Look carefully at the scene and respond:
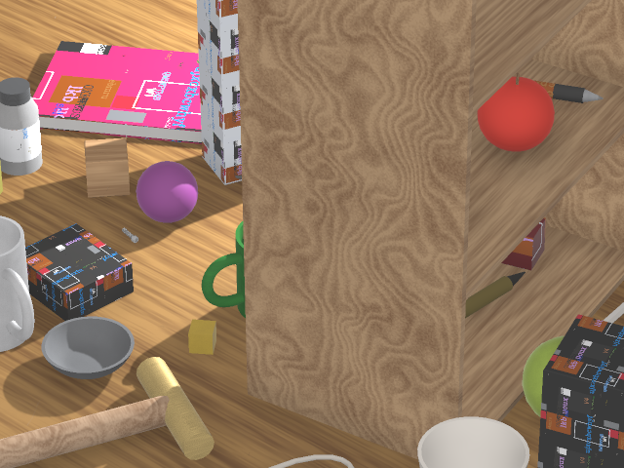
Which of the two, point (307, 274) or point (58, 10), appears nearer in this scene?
point (307, 274)

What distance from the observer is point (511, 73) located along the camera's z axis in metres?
1.944

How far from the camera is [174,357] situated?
2.222m

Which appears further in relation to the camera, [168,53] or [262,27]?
[168,53]

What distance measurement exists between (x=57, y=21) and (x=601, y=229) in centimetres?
66.6

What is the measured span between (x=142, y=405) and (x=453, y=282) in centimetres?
30.3

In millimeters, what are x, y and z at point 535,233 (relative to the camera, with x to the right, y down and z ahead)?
(198, 0, 2295)

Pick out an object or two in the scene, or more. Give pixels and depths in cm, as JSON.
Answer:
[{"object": "bottle", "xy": [19, 129], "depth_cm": 242.2}, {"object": "hammer", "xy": [119, 423], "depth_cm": 211.6}]

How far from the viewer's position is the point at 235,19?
2340 millimetres

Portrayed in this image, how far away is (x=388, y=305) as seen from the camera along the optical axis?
6.687ft

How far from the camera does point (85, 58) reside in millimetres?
2597

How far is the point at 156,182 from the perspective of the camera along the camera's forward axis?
235.1 cm

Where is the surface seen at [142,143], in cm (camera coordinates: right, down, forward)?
(-16.3, -8.7, 249.5)

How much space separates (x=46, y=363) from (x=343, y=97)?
422 millimetres

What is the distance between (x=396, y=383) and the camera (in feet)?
6.817

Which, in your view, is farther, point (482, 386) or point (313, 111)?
point (482, 386)

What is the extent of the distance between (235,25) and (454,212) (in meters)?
0.463

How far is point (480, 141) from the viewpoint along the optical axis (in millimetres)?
2173
